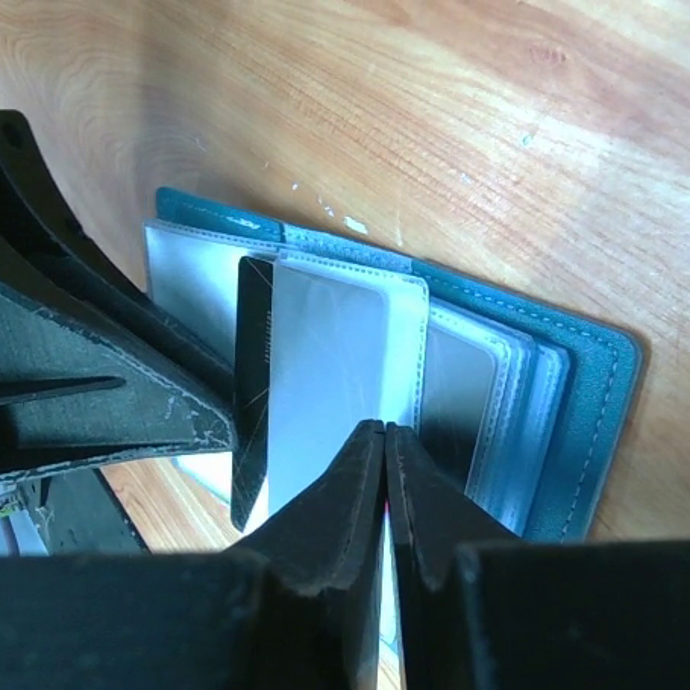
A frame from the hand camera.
Determine if the end effector, advanced 7.3 cm along its pointing direction, would still be short of the black card.
Answer: No.
If I wanted my jaws lined up with the black card, how far would I slide sideways in centimetres?
Answer: 3.4 cm left.
